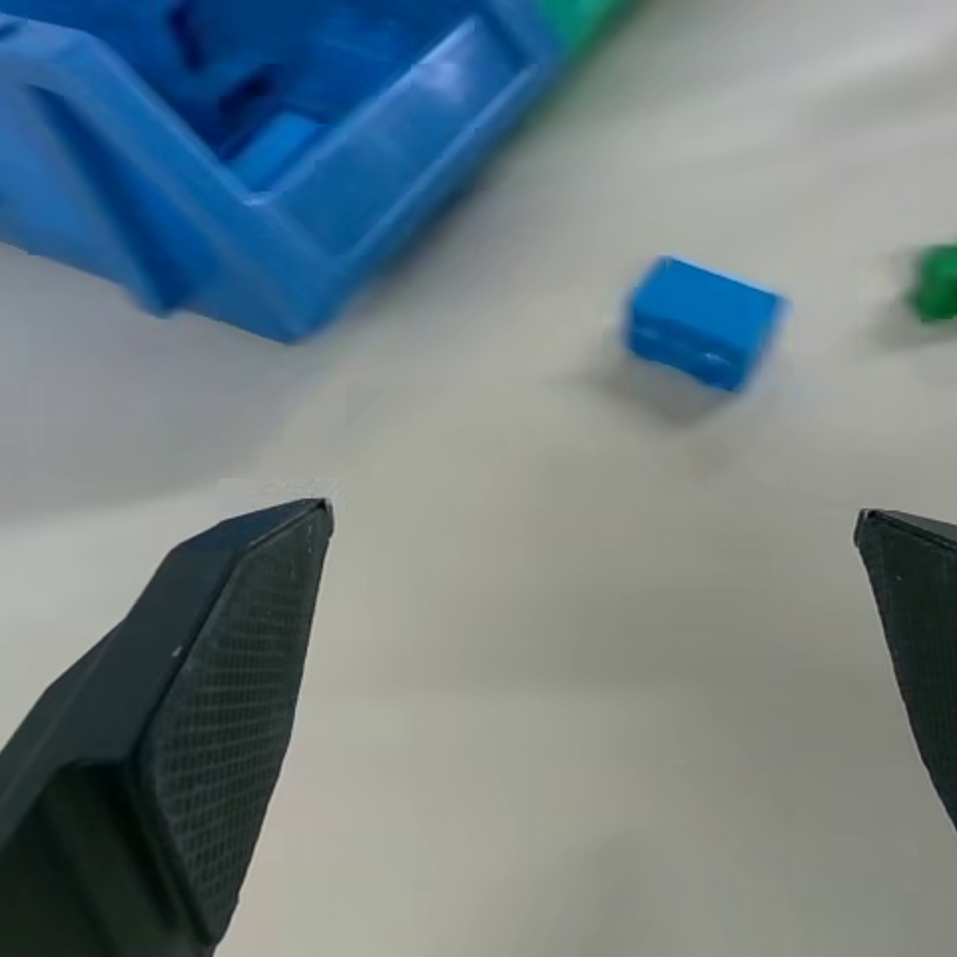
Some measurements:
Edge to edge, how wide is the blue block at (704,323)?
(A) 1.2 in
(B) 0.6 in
(A)
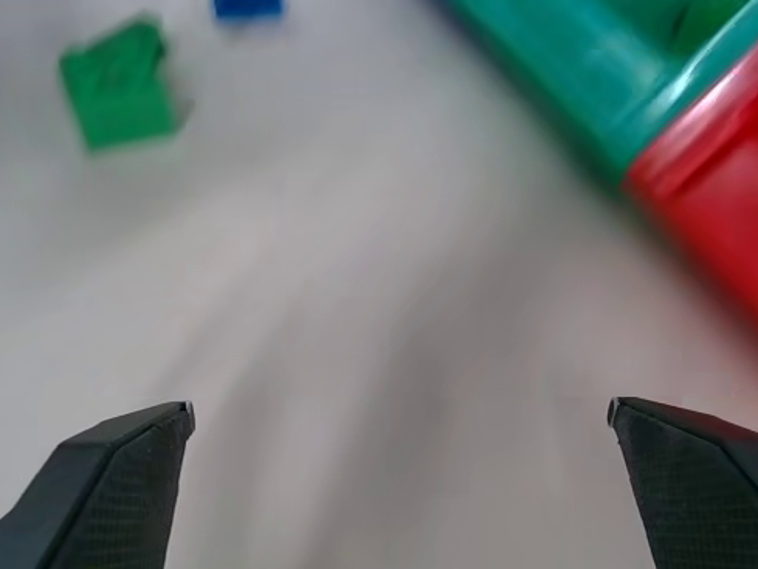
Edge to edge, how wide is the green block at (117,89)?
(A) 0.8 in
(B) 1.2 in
(B)
